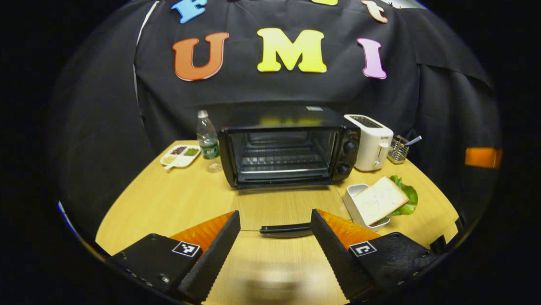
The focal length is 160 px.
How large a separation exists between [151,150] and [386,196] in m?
1.161

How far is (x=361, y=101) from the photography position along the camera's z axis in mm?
725

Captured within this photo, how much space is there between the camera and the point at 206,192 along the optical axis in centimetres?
41.7

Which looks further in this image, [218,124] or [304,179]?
[218,124]

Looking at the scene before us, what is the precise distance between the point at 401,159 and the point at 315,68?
639 mm

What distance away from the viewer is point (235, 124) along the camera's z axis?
35.4 cm

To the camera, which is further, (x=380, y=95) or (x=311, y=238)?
(x=380, y=95)

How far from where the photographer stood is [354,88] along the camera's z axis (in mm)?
692

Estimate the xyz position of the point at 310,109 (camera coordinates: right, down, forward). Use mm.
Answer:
(135, -165, 498)

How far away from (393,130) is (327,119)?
80.4cm

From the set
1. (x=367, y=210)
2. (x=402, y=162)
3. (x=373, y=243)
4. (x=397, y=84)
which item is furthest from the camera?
(x=397, y=84)

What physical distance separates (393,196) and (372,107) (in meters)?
0.731

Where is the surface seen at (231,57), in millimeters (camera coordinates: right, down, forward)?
(-197, -529, 606)

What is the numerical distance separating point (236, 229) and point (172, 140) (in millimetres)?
905

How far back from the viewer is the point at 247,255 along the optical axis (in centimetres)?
24.5

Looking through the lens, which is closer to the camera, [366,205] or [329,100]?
[366,205]

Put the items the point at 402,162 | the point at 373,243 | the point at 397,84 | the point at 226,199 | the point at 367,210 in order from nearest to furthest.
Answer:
the point at 373,243
the point at 367,210
the point at 226,199
the point at 402,162
the point at 397,84

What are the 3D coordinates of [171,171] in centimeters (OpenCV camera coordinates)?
(-37.5, 8.4, 49.3)

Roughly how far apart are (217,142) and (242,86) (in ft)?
1.274

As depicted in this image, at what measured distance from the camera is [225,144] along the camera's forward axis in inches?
13.79

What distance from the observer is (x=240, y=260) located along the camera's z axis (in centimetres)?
23.3

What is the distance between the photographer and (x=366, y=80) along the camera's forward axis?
0.660 meters

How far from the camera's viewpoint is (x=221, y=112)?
744 mm
